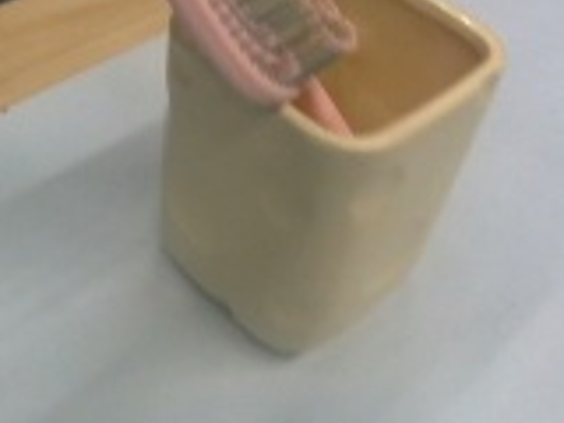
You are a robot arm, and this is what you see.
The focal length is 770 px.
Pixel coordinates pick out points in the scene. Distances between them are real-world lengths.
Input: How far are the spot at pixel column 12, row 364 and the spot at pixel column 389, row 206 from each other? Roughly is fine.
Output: 14 cm
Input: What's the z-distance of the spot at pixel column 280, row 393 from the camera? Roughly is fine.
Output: 27 cm
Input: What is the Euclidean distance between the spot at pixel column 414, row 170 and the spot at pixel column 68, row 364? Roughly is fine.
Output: 14 cm
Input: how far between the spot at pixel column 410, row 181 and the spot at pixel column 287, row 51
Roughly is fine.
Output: 6 cm
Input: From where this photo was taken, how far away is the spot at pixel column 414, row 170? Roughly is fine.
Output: 22 cm
